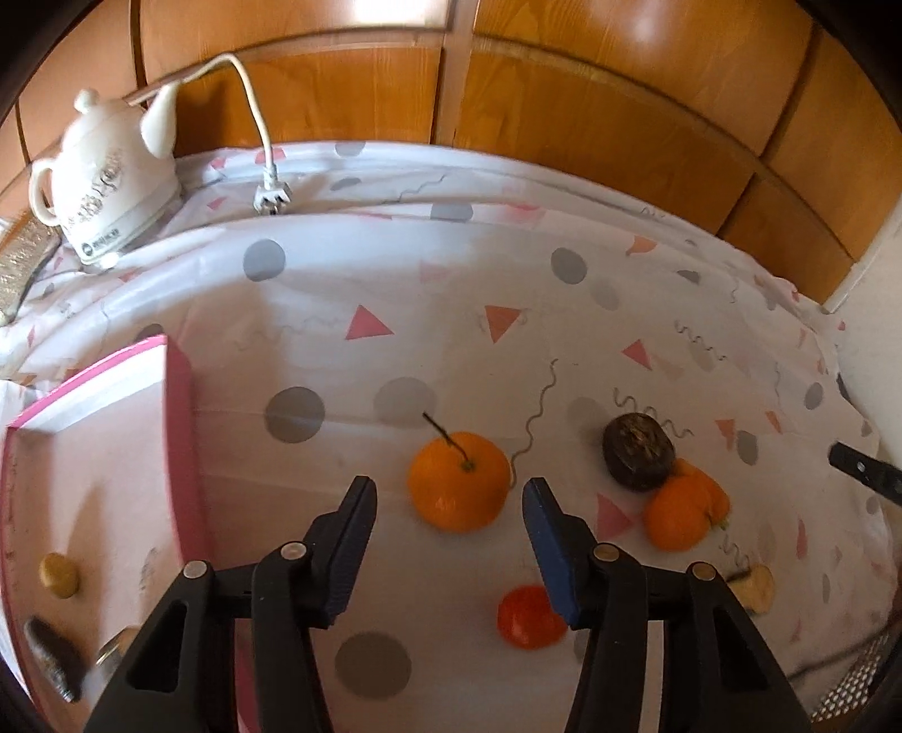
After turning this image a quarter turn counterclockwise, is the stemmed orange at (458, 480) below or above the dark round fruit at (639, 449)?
Below
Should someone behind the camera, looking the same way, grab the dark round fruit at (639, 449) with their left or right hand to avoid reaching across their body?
Right
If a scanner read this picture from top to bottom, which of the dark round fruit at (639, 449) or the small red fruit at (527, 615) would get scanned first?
The dark round fruit
